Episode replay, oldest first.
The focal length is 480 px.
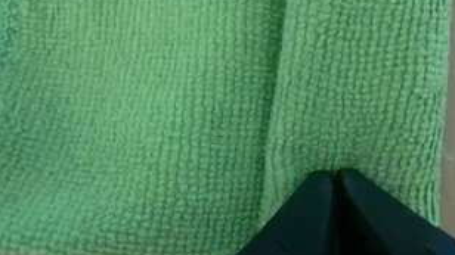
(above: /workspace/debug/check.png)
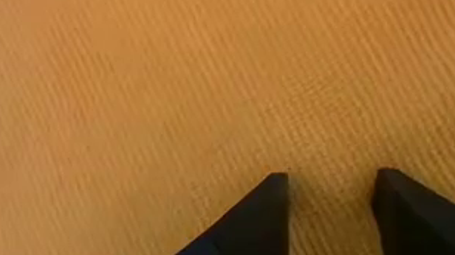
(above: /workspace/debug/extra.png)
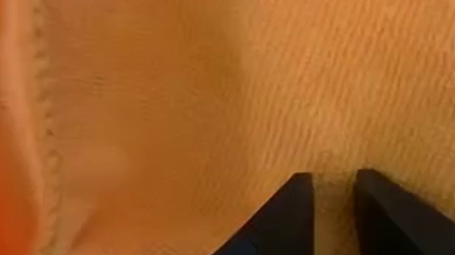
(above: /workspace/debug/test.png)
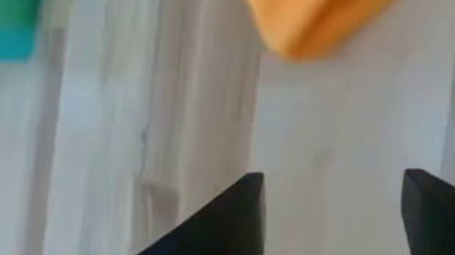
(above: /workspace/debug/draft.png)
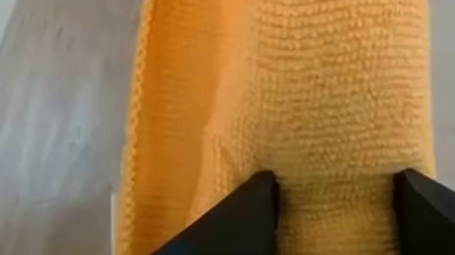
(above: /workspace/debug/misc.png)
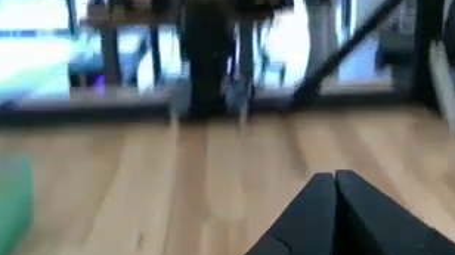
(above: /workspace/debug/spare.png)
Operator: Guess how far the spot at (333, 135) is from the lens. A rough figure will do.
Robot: ~0.69 m.
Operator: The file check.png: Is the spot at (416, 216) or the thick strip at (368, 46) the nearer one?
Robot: The spot at (416, 216).
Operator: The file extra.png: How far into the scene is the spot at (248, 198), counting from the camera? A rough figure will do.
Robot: ~0.09 m.
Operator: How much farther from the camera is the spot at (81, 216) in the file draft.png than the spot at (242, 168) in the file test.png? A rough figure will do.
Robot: 0.19 m.
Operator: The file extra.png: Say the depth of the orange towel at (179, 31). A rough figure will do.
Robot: ~0.13 m.
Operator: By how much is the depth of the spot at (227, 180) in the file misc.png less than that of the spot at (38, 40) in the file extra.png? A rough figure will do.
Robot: 0.04 m.
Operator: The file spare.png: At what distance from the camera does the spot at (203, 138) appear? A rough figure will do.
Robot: ~0.70 m.
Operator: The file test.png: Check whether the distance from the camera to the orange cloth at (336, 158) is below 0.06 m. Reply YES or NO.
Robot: NO.
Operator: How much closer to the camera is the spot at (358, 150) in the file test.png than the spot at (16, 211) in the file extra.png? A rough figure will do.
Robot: 0.03 m.
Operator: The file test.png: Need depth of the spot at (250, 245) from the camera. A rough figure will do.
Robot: ~0.07 m.
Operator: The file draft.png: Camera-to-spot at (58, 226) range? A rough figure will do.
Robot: ~0.33 m.
